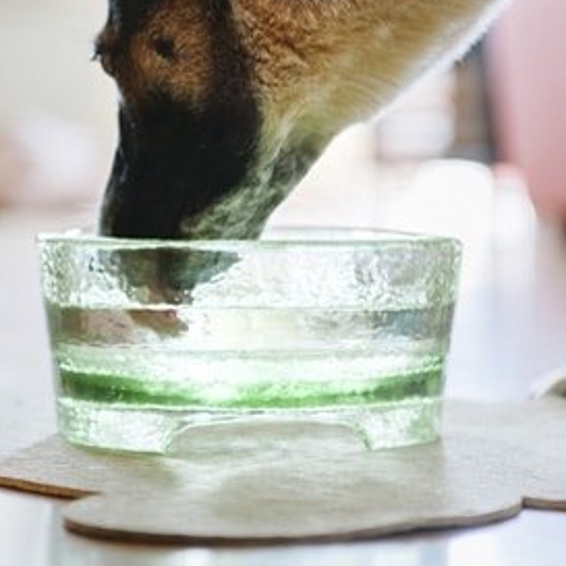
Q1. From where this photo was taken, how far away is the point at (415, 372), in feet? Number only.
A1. 3.9

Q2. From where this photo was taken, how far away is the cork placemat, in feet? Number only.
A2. 3.7

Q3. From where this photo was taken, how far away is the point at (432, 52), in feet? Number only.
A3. 4.4

